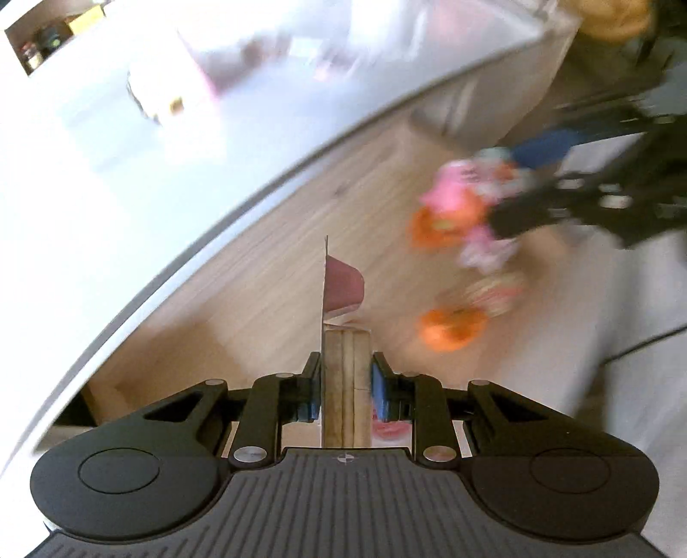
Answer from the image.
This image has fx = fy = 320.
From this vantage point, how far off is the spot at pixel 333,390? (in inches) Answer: 5
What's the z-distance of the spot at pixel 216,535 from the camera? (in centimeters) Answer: 4
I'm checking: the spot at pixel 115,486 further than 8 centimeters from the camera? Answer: nope
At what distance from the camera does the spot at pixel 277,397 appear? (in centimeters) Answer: 9
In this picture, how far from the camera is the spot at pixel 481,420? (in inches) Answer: 3
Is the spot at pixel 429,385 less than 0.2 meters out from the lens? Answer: yep
